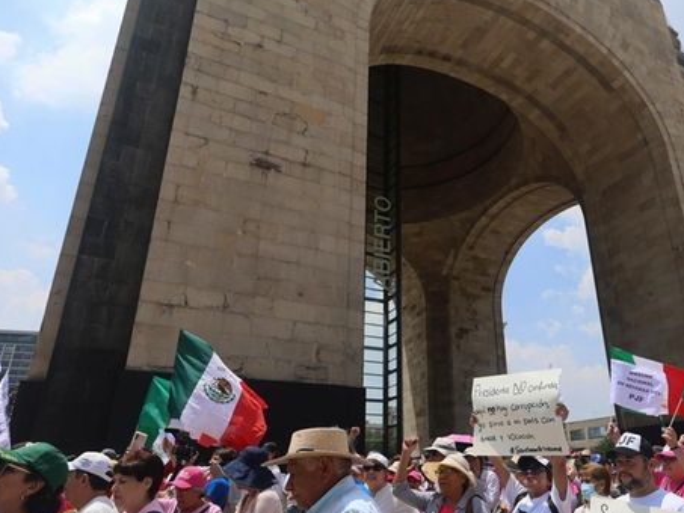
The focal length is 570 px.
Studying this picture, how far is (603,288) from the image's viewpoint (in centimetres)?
1461

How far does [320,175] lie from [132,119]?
9.14ft

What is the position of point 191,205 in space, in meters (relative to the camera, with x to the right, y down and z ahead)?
(-2.03, -0.70, 8.24)

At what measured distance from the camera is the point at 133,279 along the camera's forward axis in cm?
808

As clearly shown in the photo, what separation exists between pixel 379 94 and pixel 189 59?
10435 mm

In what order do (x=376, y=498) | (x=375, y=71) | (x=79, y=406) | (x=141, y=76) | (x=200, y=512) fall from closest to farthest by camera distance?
(x=200, y=512), (x=376, y=498), (x=79, y=406), (x=141, y=76), (x=375, y=71)

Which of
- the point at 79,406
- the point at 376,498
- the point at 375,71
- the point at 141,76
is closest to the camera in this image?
the point at 376,498

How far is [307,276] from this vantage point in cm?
844

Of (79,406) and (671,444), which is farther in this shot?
(79,406)

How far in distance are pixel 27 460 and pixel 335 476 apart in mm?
1196

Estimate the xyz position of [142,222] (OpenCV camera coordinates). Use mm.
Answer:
(-2691, -476, 8357)

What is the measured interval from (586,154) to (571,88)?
200 centimetres

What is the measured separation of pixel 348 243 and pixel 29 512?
21.8 ft

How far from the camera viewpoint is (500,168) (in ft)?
65.1

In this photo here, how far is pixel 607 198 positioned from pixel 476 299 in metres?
7.29

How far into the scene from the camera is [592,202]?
15420mm

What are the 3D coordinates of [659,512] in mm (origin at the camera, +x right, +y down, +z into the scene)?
(1502, 1218, 2524)

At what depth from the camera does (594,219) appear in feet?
50.0

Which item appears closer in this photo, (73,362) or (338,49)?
(73,362)

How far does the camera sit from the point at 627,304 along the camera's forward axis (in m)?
13.8

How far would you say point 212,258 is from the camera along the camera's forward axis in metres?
8.08

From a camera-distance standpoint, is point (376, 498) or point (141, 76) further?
point (141, 76)

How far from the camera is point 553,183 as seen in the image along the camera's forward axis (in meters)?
17.7
